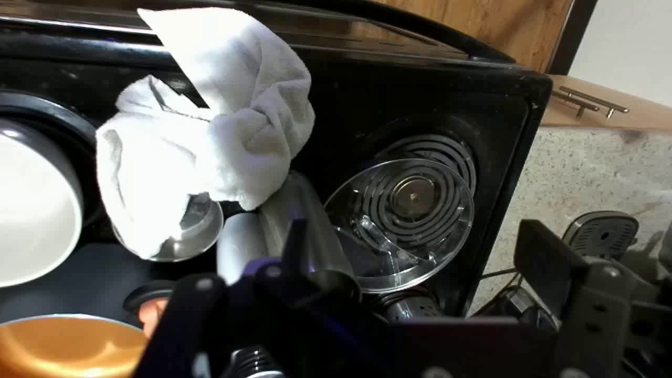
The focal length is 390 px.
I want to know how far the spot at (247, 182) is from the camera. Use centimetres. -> 38.0
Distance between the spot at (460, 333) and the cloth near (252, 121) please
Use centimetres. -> 32.0
